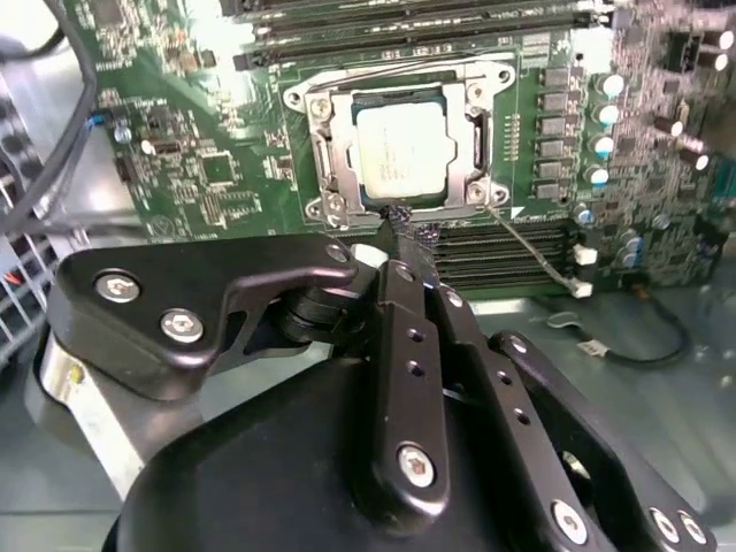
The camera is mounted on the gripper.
- What is the depth value of the cpu cover at pixel 470,143? Answer in inches.
- Around 8.2 inches.
- What is the depth value of the spot at 196,101? Answer in inches.
- Around 8.3 inches.
- What is the depth value of the spot at 664,200? Answer in inches.
- Around 8.8 inches.
- What is the depth value of the spot at 339,177? Answer in inches.
- Around 8.7 inches.
- What is the depth value of the spot at 165,192? Answer in inches.
- Around 9.3 inches.
- What is the depth value of the spot at 112,165? Answer in inches.
- Around 9.6 inches.
- Tell me the distance between the camera and the spot at 472,270. Answer in inches.
- Looks like 9.8 inches.
- what is distance of the spot at 86,519 to the camera
Answer in inches.
- 6.6 inches, roughly.
